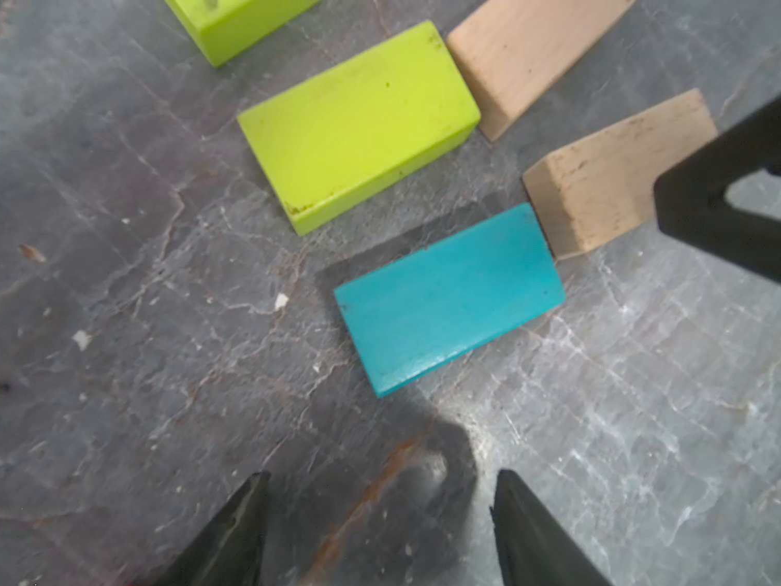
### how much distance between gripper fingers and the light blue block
around 57 mm

